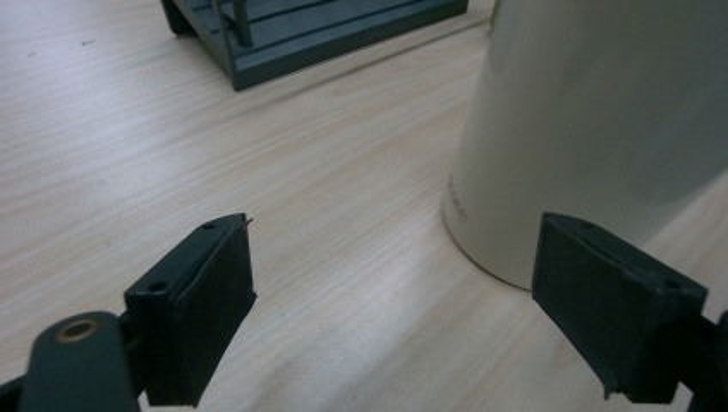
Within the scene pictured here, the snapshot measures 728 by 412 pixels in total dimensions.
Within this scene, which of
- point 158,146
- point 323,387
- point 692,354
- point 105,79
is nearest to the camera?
point 692,354

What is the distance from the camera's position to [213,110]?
21.4 cm

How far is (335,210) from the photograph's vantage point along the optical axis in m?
0.17

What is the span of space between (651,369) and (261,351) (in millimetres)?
108

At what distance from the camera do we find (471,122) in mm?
138

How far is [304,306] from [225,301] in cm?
6.2

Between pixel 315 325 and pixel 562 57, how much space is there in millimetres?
114

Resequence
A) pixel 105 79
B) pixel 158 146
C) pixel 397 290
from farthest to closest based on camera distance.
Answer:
pixel 105 79
pixel 158 146
pixel 397 290

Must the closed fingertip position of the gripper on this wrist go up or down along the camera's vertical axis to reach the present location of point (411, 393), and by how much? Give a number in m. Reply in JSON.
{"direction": "down", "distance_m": 0.054}

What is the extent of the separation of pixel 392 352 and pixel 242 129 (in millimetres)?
142

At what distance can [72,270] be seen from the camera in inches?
5.58

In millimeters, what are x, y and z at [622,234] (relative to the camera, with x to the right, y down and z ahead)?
(73, 8, 104)

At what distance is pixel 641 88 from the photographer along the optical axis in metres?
0.09

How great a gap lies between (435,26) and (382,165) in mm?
182

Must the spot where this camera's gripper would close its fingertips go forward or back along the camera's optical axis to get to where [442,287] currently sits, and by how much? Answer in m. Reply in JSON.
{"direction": "forward", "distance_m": 0.035}

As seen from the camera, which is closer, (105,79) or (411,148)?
(411,148)

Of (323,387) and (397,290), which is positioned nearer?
(323,387)

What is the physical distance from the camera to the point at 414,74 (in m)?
0.26

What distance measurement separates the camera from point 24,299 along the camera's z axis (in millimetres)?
133

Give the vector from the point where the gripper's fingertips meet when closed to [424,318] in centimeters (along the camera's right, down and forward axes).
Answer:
(1.3, 3.5, 2.6)

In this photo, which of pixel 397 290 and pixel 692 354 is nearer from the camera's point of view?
pixel 692 354

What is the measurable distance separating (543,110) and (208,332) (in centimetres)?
10.2

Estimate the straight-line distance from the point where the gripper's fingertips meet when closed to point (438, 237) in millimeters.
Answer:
57

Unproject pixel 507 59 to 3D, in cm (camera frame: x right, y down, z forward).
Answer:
(4.3, -4.4, 11.1)

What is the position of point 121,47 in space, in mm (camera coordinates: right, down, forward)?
(-168, -110, 256)

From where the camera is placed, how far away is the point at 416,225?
0.553 feet

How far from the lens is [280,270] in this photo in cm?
14.9
